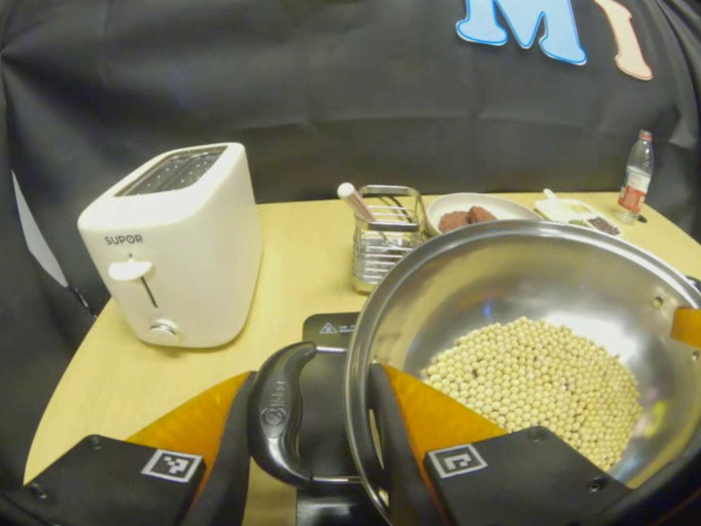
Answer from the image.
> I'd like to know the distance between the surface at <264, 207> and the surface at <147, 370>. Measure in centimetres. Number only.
40.7
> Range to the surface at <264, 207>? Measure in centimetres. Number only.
58.0
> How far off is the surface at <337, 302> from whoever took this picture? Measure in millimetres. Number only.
373
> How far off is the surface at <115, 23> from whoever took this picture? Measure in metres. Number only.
0.275
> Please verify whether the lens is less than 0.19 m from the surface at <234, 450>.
Yes.
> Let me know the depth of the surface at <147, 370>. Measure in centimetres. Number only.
26.0
